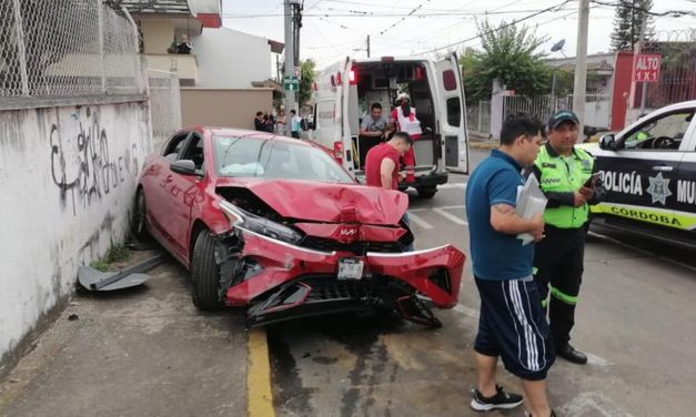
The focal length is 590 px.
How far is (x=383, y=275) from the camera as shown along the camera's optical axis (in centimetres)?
424

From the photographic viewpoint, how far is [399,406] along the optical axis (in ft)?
11.5

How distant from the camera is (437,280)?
4465 mm

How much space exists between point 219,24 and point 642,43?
54.3 feet

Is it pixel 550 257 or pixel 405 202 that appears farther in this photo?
pixel 405 202

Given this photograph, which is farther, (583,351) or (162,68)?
(162,68)

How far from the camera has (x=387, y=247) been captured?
4.40 m

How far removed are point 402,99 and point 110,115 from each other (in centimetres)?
546

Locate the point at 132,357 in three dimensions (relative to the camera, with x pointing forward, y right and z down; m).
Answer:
(3.98, -1.46, 1.01)

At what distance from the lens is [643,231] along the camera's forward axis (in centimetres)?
671

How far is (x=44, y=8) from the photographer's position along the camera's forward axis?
4.88m

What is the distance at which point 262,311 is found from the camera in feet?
13.1

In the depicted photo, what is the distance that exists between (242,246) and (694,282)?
4.78m

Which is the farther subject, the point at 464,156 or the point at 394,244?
the point at 464,156

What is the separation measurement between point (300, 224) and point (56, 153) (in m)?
2.22

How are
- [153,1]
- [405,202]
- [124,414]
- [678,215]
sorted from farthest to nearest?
[153,1]
[678,215]
[405,202]
[124,414]

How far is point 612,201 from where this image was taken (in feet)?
23.1

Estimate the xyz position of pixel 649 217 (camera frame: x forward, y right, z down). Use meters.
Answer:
(6.55, 3.35, 0.10)

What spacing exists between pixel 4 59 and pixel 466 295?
4.26m

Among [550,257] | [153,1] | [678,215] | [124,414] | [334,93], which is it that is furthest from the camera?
[153,1]

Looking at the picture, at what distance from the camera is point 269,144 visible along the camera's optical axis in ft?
19.3

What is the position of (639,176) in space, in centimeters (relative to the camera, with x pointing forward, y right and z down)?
(663, 328, -36)

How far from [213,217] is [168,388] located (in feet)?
4.86
